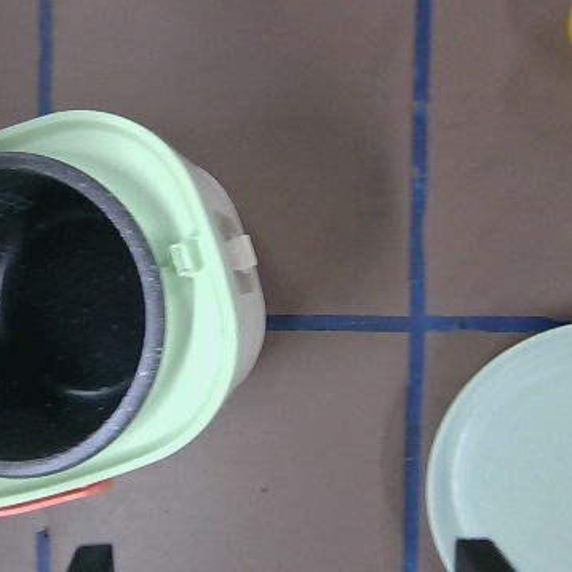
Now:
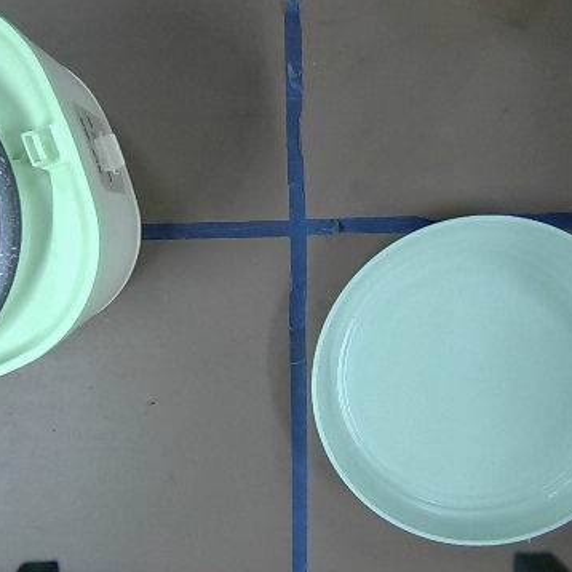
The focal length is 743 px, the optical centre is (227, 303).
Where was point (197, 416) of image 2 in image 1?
[309, 506]
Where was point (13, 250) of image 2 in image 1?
[157, 350]
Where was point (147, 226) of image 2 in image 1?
[270, 317]
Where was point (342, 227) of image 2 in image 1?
[463, 325]
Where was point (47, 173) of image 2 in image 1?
[191, 280]
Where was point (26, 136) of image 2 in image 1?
[175, 247]
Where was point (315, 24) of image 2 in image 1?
[440, 128]
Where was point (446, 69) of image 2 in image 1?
out of view
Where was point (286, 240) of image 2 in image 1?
[406, 335]
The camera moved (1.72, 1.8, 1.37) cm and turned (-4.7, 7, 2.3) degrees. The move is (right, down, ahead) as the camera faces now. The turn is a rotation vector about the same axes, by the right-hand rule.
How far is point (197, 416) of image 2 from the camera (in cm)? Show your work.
Match in image 1: (309, 506)
Lens distortion: small
Without the rotation = (309, 506) rotated by (4.7, -7, -2.3) degrees = (224, 439)
Parallax in x = 224 − 197 = 27 px
Pixels from centre = 224 − 227 = -3 px
Depth = (focal length × move right − pixels from centre × move ahead) / parallax = (743 × 1.72 − (-3) × 1.37) / 27 = (1277.96 − (-4.11)) / 27 = 1282.07 / 27 = 47.5 cm
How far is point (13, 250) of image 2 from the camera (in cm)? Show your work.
Match in image 1: (157, 350)
Lens distortion: small
Without the rotation = (157, 350) rotated by (4.7, -7, -2.3) degrees = (65, 294)
Parallax in x = 65 − 13 = 52 px
Pixels from centre = 65 − 227 = -162 px
Depth = (focal length × move right − pixels from centre × move ahead) / parallax = (743 × 1.72 − (-162) × 1.37) / 52 = (1277.96 − (-221.94)) / 52 = 1499.9 / 52 = 28.8 cm
